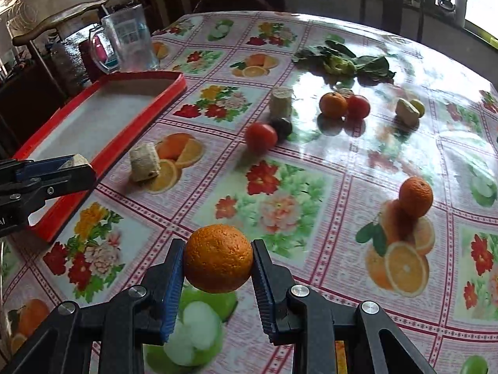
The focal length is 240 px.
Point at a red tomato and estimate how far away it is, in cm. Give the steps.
Position in the image: (260, 137)
Edges: (247, 145), (272, 128)
Apparent size = √((272 - 247)² + (145 - 128)²) = 30 px
Physical size ≈ 3.0 cm
Depth = focal length · physical size / apparent size = 240 · 3.0 / 30 = 24.0 cm
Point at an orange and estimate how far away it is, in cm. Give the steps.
Position in the image: (217, 252)
Edges: (183, 258), (252, 258)
Apparent size = 252 - 183 = 69 px
Physical size ≈ 3.1 cm
Depth = focal length · physical size / apparent size = 240 · 3.1 / 69 = 10.8 cm
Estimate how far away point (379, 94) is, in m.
0.281
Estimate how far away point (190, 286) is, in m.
0.167
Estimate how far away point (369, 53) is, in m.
0.338
